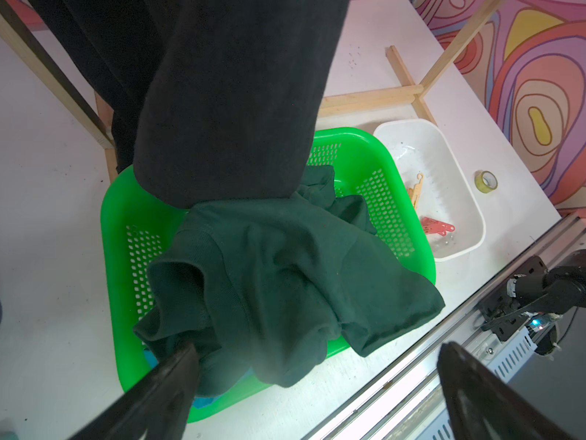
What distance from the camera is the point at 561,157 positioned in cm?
52.8

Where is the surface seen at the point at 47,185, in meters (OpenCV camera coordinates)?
(-0.335, -0.045, 0.371)

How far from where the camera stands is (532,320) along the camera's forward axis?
43.3 centimetres

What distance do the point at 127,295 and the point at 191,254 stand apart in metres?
0.146

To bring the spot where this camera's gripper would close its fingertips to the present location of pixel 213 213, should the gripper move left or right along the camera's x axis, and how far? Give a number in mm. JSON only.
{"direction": "left", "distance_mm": 66}

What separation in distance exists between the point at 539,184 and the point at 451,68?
0.372 m

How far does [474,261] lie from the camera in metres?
0.450

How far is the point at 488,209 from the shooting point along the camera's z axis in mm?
495

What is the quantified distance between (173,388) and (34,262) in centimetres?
38.1

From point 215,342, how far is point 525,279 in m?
0.523

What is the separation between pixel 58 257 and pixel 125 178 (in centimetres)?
15.3

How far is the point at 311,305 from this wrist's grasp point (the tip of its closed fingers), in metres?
0.091

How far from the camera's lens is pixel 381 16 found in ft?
2.067

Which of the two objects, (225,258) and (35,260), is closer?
(225,258)

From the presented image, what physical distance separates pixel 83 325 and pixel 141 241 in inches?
4.93

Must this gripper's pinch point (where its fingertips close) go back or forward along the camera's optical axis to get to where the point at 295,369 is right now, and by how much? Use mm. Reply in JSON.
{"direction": "forward", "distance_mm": 82}

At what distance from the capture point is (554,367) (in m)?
0.407

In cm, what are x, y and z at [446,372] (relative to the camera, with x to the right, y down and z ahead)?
(5.5, 5.1, 8.4)

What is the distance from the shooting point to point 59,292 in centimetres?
33.5

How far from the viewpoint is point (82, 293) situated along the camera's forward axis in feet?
1.110

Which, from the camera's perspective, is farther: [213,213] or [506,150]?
[506,150]

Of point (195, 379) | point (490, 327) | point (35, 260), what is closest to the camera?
point (195, 379)

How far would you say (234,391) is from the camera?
244 mm

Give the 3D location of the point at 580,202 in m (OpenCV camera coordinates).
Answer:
(0.693, -0.040, 0.526)

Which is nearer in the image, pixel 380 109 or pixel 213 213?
pixel 213 213

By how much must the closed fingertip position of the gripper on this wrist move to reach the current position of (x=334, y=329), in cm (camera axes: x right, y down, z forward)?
(2.6, 3.5, 10.5)

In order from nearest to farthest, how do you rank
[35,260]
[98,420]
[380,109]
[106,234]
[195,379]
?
[98,420] → [195,379] → [106,234] → [35,260] → [380,109]
